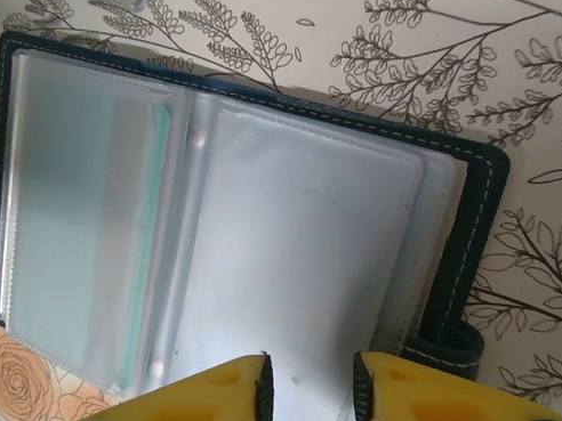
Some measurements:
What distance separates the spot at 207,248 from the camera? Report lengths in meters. Approximately 0.122 meters.
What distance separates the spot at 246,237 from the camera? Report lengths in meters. Approximately 0.117 meters.
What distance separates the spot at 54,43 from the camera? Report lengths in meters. Approximately 0.142 meters.
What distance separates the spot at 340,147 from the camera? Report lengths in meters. Approximately 0.105 meters.
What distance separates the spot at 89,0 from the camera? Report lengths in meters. Approximately 0.139 meters.
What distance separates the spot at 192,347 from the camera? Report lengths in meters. Approximately 0.128 meters.
